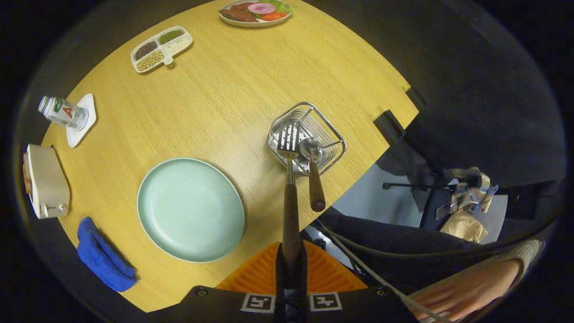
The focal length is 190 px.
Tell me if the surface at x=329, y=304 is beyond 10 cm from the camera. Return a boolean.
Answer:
False
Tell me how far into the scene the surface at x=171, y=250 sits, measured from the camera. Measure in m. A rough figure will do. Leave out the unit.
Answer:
0.24
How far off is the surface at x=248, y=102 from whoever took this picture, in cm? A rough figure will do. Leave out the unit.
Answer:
34
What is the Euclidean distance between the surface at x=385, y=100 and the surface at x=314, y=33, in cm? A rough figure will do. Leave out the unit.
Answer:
28
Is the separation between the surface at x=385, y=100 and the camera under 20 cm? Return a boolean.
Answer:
False
